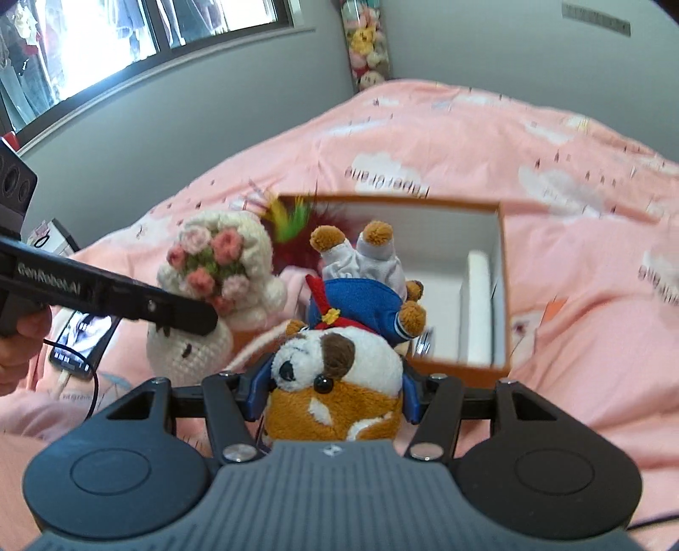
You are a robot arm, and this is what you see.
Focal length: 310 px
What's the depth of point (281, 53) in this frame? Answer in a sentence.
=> From where the picture was taken, point (281, 53) is about 1423 mm away.
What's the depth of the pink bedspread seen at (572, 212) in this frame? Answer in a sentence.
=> From where the picture was taken, the pink bedspread seen at (572, 212) is about 438 mm away.
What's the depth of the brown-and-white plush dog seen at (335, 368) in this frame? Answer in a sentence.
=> From where the picture was taken, the brown-and-white plush dog seen at (335, 368) is about 102 mm away.
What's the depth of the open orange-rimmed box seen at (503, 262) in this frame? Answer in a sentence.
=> From where the picture was taken, the open orange-rimmed box seen at (503, 262) is about 272 mm away.
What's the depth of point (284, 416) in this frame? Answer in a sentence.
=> From where the picture was taken, point (284, 416) is about 100 mm away.
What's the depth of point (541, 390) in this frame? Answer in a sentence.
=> From where the picture was taken, point (541, 390) is about 230 mm away.
